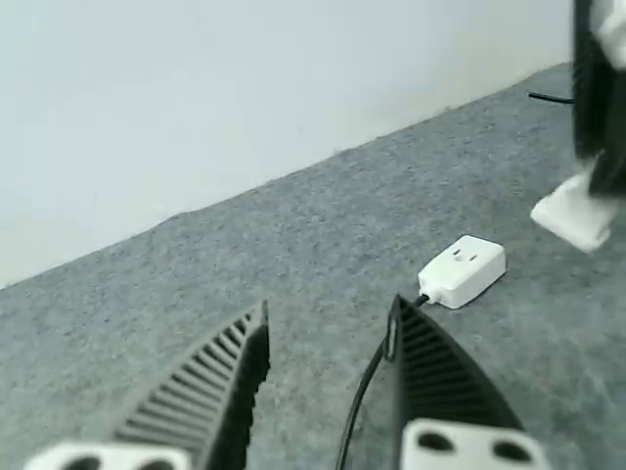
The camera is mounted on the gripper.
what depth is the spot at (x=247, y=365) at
102 millimetres.

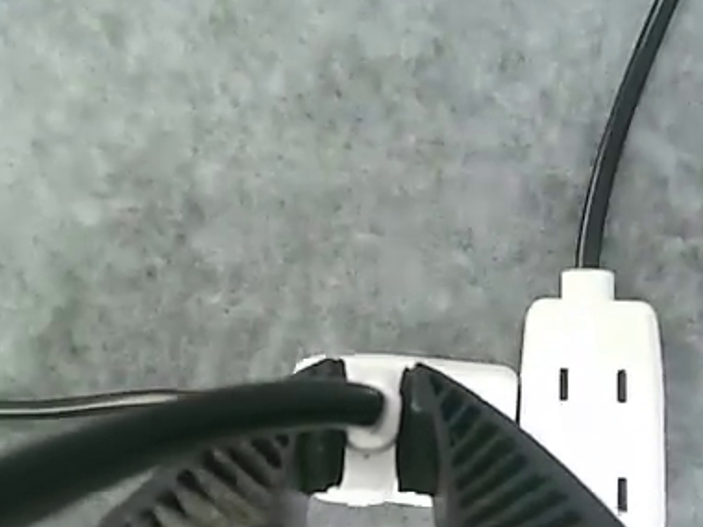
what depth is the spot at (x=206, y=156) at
212 millimetres.

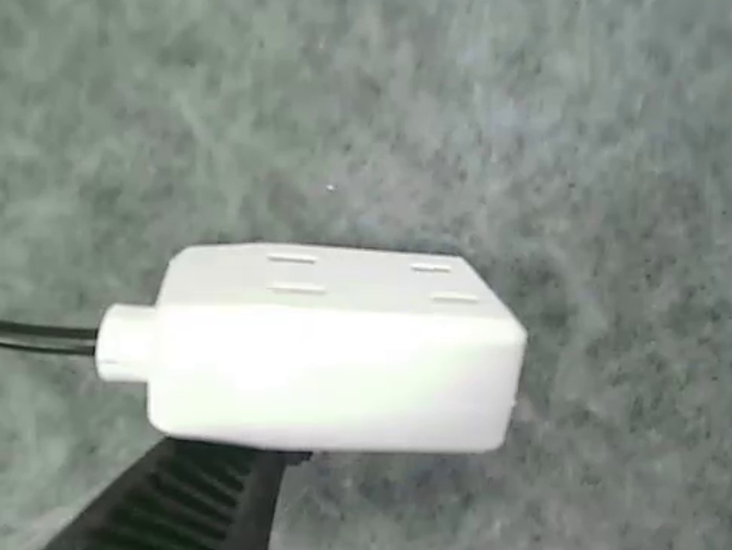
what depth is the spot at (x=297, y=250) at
109 millimetres.

